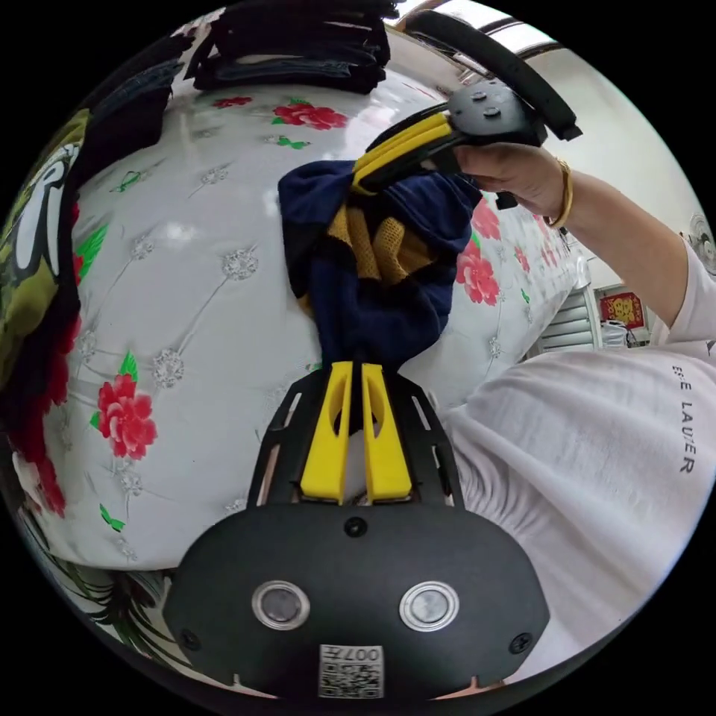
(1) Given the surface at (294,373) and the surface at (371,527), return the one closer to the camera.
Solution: the surface at (371,527)
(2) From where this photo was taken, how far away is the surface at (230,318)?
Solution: Depth: 0.145 m.
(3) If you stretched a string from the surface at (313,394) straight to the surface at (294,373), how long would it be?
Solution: My estimate is 0.073 m.
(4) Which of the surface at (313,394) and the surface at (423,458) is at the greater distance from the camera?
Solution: The surface at (313,394), by depth.
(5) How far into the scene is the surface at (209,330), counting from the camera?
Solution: The depth is 0.138 m.
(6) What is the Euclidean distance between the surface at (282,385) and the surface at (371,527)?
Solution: They're about 0.130 m apart.
